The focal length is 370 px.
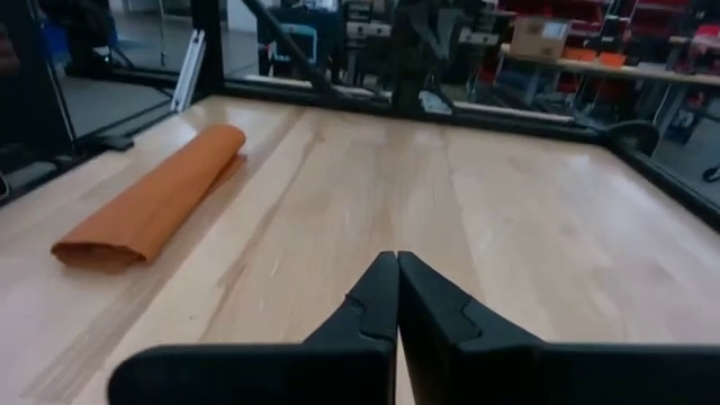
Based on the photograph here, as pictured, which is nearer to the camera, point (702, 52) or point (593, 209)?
point (593, 209)

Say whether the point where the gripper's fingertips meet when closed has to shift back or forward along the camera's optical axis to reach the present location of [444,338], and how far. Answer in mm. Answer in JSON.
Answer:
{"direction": "back", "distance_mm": 46}

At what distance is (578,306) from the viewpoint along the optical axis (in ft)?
0.95

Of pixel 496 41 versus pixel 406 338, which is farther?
pixel 496 41

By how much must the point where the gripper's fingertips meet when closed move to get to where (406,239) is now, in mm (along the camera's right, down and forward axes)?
(32, 14, 237)

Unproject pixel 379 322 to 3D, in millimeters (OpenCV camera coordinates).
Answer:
(3, 21, 66)

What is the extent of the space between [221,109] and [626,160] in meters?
0.67

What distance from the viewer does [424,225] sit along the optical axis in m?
0.37

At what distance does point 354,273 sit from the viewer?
29.8 cm

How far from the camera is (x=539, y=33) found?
241.5 cm

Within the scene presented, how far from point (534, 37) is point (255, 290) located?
275.4cm

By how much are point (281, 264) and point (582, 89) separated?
3.87m

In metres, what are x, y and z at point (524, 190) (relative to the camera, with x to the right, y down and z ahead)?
(0.207, -0.017, 0.464)

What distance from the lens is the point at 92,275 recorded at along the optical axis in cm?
26.6

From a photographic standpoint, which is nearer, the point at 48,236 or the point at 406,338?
the point at 406,338

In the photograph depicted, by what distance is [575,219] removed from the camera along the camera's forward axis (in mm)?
413

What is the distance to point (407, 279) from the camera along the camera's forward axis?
0.09 metres

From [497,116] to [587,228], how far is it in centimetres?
34.7

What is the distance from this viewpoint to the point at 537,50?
2466 millimetres

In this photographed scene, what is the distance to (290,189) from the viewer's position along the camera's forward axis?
405 millimetres

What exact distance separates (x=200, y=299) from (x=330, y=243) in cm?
11.6

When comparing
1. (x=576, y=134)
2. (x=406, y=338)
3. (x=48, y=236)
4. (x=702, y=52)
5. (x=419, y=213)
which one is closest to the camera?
(x=406, y=338)

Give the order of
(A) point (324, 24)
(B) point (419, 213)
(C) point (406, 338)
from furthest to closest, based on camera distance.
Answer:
1. (A) point (324, 24)
2. (B) point (419, 213)
3. (C) point (406, 338)

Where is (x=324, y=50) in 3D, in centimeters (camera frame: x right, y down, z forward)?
(-21.9, -93.1, 221.6)

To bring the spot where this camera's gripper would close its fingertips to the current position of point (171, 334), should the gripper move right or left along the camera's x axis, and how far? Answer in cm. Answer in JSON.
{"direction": "left", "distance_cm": 13.0}

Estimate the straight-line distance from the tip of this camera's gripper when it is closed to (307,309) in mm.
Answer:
168
